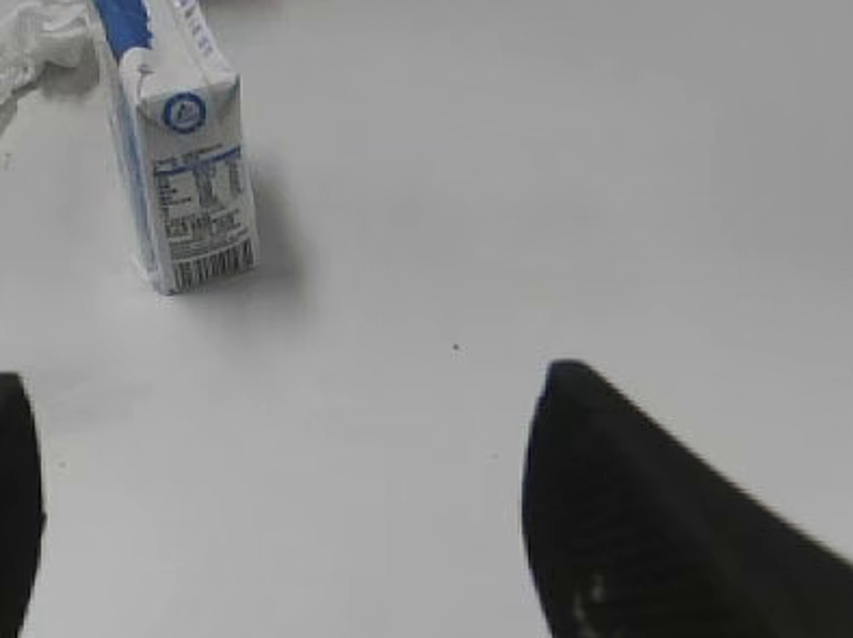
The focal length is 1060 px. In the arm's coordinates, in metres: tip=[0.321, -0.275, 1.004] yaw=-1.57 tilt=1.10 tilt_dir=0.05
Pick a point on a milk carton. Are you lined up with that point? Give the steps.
Milk carton: at (176, 91)
Going straight down, the gripper lands: below the picture
Offset right in the picture ≈ -0.042 m
Offset up in the picture ≈ 0.181 m
Picture right, in the arm's axes = (cos(yaw), sin(yaw)) = (cos(-1.57), sin(-1.57)) = (0.001, -1.000)
Picture up, in the arm's axes = (-sin(yaw), cos(yaw)) = (1.000, 0.001)
Move = offset right × picture right + offset up × picture up = -0.042 × (0.001, -1.000) + 0.181 × (1.000, 0.001) = (0.181, 0.042) m
Goal = tip + move = (0.321, -0.275) + (0.181, 0.042) = (0.502, -0.233) m
Length of the move = √(0.181² + 0.042²) = 0.186 m
Lined up (within 0.02 m)? 0.186 ≥ 0.02, so no
